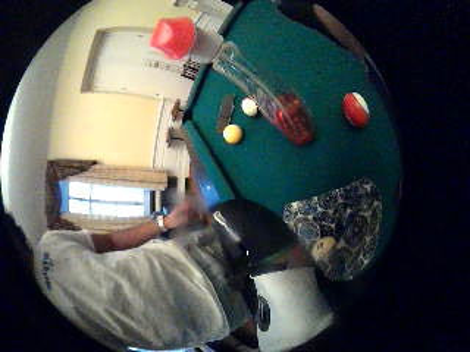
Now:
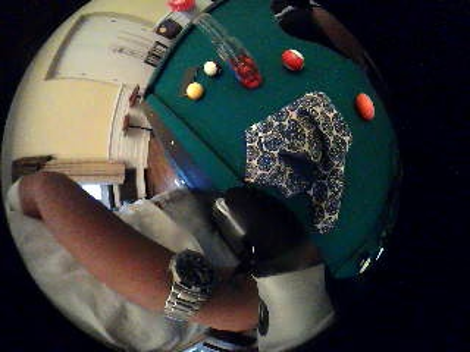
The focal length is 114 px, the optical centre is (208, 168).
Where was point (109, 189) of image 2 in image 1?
[151, 194]
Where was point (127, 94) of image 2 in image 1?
[168, 108]
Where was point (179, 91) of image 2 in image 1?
[216, 126]
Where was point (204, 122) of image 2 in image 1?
[242, 174]
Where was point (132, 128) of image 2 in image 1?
[175, 140]
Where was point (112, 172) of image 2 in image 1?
[155, 180]
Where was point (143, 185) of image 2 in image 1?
[183, 193]
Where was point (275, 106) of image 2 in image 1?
[325, 179]
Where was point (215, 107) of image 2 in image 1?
[254, 159]
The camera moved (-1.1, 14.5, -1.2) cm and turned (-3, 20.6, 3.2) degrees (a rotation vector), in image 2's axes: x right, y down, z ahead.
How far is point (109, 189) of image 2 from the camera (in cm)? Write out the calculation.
Same point in image 1: (151, 194)
Lens distortion: too large to triangulate
Depth by eye: about 169.3 cm
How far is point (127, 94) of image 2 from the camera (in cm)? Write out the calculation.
Same point in image 1: (168, 108)
Lens distortion: too large to triangulate
Depth by eye: about 167.2 cm
